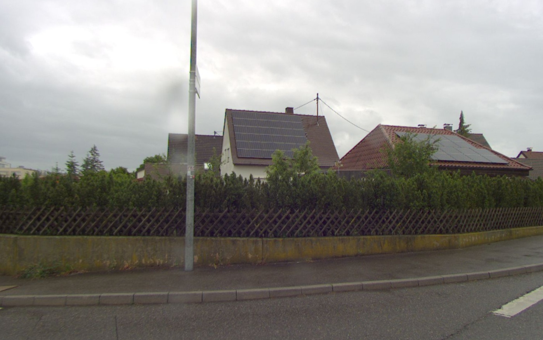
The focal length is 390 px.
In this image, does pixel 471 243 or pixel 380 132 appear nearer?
pixel 471 243

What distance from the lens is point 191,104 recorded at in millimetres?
7399

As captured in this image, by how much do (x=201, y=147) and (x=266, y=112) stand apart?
2010 centimetres

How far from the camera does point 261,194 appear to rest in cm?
830

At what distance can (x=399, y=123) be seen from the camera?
2274cm

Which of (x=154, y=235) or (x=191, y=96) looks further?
(x=154, y=235)

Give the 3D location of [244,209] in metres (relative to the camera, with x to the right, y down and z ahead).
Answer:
(-0.55, 0.77, 7.83)

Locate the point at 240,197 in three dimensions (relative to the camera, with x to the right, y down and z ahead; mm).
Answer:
(-669, 560, 8270)

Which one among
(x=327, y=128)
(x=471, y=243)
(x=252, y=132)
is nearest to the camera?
(x=471, y=243)

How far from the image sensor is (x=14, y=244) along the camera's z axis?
768 centimetres

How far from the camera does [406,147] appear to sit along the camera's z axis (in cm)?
1417

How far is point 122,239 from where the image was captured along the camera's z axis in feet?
25.2

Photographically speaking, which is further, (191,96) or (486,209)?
(486,209)

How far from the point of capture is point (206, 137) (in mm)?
53935

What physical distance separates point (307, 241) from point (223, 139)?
28.2 metres

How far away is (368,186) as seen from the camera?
29.2 feet

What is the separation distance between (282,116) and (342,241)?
27148mm

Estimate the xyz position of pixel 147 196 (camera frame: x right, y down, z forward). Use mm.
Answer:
(-2611, 529, 8089)

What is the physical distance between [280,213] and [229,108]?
2683 cm

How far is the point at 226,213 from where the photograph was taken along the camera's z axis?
783 centimetres

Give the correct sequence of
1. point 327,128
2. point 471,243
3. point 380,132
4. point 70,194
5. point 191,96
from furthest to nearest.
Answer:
point 327,128
point 380,132
point 471,243
point 70,194
point 191,96

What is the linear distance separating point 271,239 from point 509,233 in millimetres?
7198

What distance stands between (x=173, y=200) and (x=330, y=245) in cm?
348
